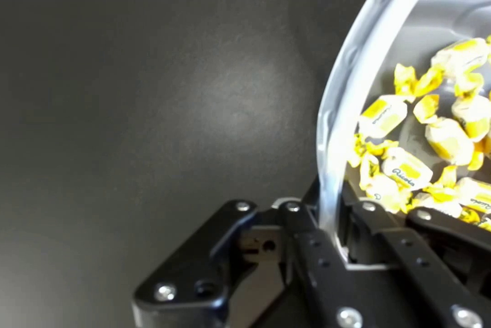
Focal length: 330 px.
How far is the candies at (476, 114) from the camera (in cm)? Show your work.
True span ≈ 2.2 cm
Edges: (465, 98), (488, 131)
Span in the image = √((488 − 465)² + (131 − 98)²) = 40 px
Depth = focal length × true span / span in the image = 330 × 2.2 / 40 = 18.2 cm
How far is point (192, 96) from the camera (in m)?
0.241
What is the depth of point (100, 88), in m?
0.252
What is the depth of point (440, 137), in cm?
18.7
